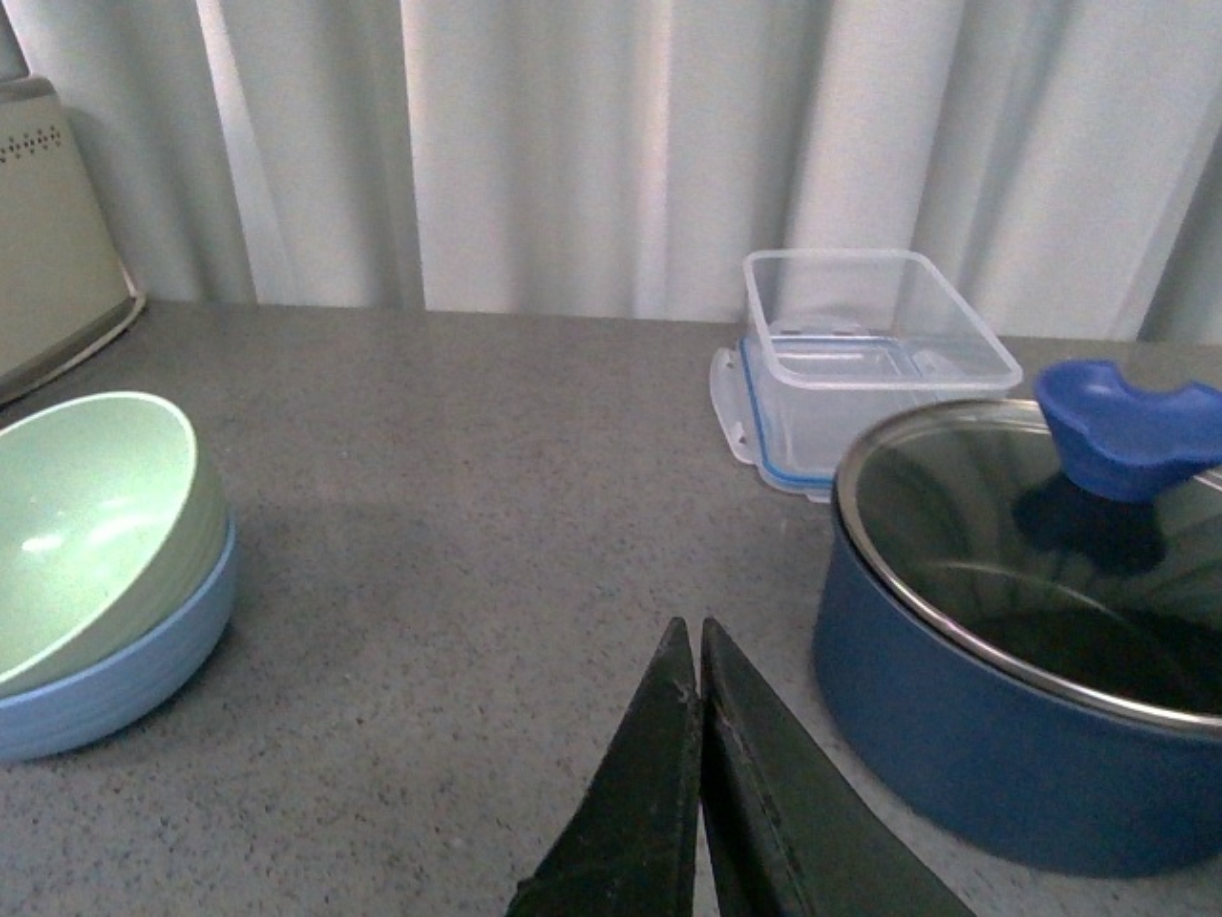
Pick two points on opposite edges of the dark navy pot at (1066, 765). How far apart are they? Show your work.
Real size ≈ 17.0 cm
Opposite edges: (1017, 404), (1017, 860)
Size in pixels = 860 - 404 = 456 px
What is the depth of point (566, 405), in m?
0.513
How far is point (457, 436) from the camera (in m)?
0.481
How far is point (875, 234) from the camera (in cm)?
57.8
